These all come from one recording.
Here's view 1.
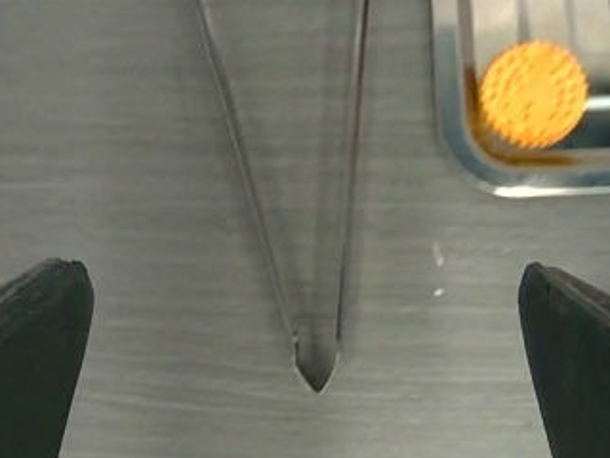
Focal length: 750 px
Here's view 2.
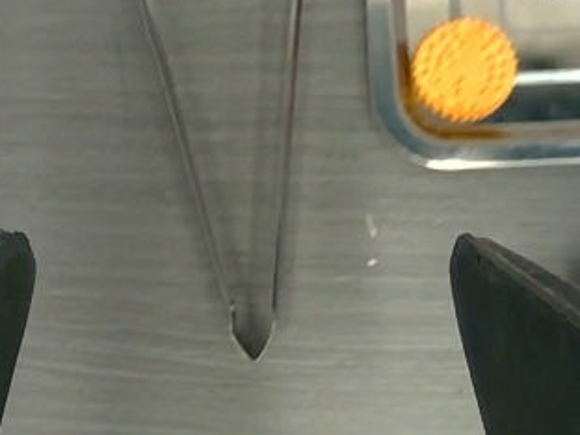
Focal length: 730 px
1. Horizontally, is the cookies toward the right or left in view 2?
right
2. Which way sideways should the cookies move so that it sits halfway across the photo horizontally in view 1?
left
